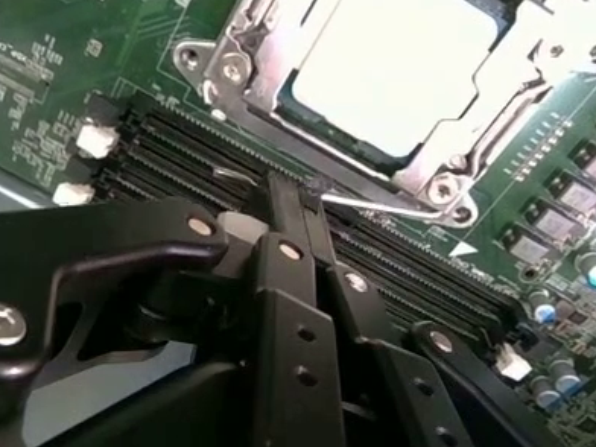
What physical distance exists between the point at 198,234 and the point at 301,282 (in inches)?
0.82

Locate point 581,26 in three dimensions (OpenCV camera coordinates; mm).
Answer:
(72, -50, 163)

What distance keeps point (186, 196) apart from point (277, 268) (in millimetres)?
84

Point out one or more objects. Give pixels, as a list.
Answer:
- thin wire locking lever (391, 210)

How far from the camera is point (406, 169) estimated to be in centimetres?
17.7

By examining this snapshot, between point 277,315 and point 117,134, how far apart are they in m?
0.10

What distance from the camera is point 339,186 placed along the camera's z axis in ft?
0.61

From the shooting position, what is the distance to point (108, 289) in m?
0.10

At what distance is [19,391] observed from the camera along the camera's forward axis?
6.7cm

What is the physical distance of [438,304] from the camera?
204 millimetres

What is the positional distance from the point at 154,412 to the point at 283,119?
11.3cm

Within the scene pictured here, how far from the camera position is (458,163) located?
0.593ft

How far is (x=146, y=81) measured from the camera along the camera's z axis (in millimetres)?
173

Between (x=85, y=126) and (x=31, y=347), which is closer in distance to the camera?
(x=31, y=347)

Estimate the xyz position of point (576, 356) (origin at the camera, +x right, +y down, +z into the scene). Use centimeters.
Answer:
(9.6, 4.6, 21.6)

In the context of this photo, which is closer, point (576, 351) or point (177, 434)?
point (177, 434)

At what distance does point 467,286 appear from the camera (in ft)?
0.65

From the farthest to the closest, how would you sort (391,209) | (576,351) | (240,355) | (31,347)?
(576,351)
(391,209)
(240,355)
(31,347)
